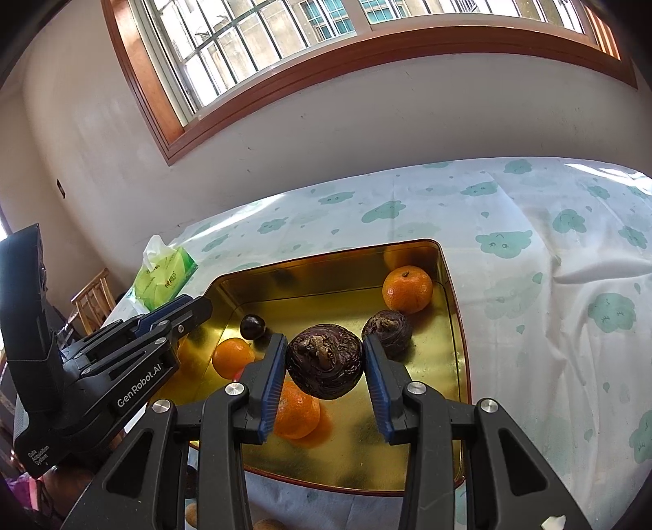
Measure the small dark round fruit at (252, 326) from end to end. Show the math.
Actual span ≈ 2.5 cm
Endpoints: (252, 314), (252, 340)
Span in the image = 340 - 314 = 26 px
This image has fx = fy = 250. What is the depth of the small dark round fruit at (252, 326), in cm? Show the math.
Depth = focal length × actual span / span in the image = 250 × 2.5 / 26 = 24.0 cm
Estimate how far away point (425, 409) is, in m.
0.063
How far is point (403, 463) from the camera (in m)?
0.117
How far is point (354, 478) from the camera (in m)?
0.120
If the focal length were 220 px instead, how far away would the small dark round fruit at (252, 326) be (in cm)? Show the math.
Depth = focal length × actual span / span in the image = 220 × 2.5 / 26 = 21.2 cm
